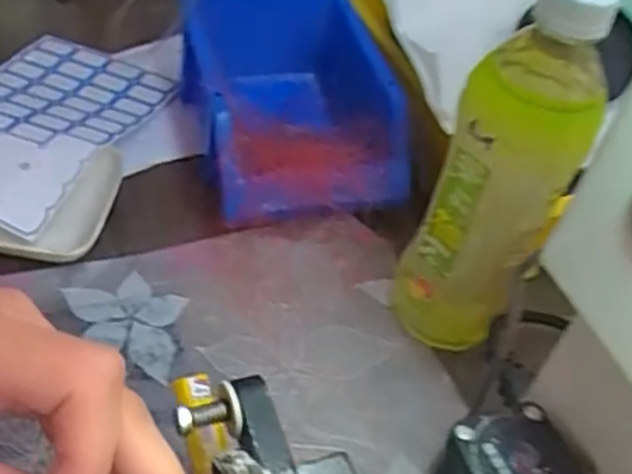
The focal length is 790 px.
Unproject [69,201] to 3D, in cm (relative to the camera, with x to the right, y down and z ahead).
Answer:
(-15.0, -2.2, 47.7)

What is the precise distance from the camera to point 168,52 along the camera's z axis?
0.611m

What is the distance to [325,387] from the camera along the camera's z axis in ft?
1.474

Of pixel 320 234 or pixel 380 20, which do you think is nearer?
pixel 320 234

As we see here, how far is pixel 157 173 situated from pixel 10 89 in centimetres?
12.2

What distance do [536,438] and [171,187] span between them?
11.86 inches

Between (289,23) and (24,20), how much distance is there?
238 millimetres

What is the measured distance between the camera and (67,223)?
0.469 m

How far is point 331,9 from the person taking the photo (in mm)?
580

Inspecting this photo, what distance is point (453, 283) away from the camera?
0.438 metres

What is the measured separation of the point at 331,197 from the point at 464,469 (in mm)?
238

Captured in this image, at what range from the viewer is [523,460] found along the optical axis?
0.300 m

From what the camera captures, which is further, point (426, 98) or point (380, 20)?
point (380, 20)

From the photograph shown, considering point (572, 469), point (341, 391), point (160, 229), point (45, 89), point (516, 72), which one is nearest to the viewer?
point (572, 469)

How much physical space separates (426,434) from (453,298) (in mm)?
76

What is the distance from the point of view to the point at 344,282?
19.92 inches

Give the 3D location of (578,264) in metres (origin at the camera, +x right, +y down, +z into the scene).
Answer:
(0.077, 0.008, 0.235)

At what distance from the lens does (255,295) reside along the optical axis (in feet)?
1.580

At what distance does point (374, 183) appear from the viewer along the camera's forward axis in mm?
508

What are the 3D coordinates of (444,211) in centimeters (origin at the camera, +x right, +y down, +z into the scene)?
(6.7, -1.4, 41.6)

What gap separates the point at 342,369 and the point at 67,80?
0.294 meters

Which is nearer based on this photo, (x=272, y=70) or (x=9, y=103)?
(x=9, y=103)

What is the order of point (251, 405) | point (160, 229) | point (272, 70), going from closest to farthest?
point (251, 405)
point (160, 229)
point (272, 70)
